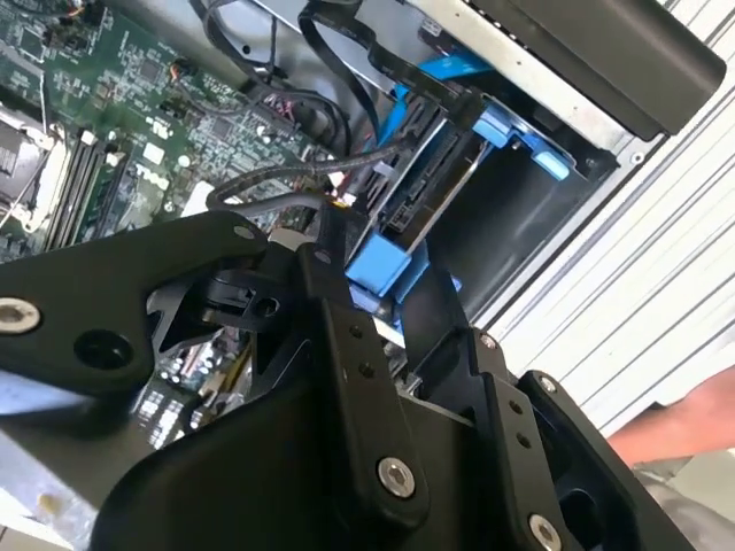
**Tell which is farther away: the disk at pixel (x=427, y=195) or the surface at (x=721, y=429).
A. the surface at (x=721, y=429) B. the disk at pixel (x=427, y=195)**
A

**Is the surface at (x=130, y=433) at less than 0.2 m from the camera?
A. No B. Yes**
B

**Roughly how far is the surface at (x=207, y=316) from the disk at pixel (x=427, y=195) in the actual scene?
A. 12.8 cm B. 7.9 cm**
A

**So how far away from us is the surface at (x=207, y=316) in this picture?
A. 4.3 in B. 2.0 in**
A

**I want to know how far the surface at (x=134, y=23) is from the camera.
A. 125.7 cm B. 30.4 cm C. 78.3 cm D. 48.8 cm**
B

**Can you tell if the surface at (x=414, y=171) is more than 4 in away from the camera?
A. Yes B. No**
A

